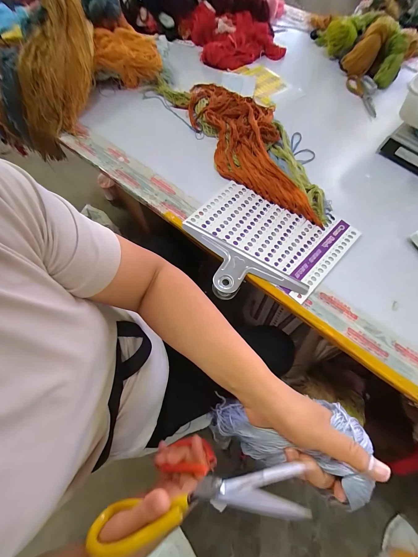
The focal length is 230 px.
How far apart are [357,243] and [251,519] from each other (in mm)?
910

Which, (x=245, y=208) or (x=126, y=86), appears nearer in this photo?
(x=245, y=208)

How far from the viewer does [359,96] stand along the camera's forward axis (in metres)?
0.733

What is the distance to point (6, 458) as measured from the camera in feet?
0.561

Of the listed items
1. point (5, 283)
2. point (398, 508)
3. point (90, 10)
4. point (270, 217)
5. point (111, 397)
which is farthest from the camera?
point (398, 508)

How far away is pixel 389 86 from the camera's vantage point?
76.2 centimetres

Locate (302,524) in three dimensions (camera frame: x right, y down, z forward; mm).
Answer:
(309, 814, 756)

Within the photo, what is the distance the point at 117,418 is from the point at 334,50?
4.101ft

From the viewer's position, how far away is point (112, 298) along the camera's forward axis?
1.041 feet

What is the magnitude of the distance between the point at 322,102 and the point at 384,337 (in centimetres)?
79.2

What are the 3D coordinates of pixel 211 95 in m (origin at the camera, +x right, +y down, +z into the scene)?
(0.006, -0.534, 0.668)

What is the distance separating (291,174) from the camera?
587 millimetres

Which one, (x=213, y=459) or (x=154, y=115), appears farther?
(x=154, y=115)

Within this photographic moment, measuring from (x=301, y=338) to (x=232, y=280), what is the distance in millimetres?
542

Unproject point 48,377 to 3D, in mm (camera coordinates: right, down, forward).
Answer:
(-143, 89, 204)

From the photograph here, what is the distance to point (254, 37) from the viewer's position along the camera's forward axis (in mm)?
811

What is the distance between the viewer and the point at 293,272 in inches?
18.83

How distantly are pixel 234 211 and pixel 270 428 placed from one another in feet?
1.404

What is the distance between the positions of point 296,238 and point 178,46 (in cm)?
87.0

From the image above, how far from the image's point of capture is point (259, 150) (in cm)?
58.2

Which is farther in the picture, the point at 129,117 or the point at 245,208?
the point at 129,117

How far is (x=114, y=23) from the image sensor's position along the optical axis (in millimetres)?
660

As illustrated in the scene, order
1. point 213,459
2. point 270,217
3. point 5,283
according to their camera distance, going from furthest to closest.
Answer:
point 270,217 > point 213,459 > point 5,283
